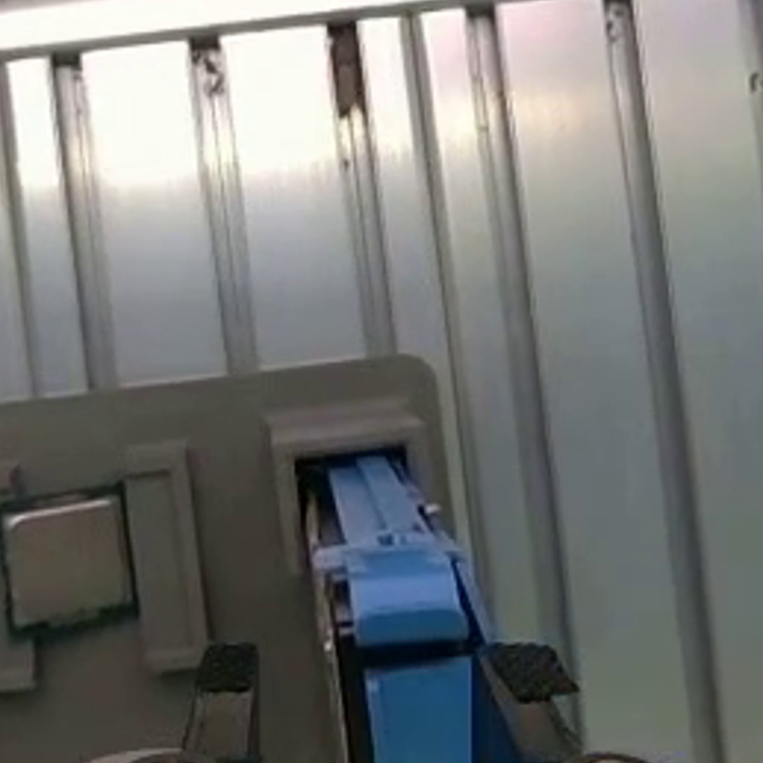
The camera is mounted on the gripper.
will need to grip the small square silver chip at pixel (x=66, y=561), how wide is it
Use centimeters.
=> Approximately 3.3 centimeters.
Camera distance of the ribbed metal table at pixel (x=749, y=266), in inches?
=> The depth is 13.3 inches.
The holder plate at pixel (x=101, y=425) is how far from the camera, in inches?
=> Close to 12.8 inches.
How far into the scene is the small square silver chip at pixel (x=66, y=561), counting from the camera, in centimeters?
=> The depth is 31.4 centimeters.
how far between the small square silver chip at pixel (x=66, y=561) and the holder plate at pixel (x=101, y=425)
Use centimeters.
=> About 3.7 centimeters, straight-line.
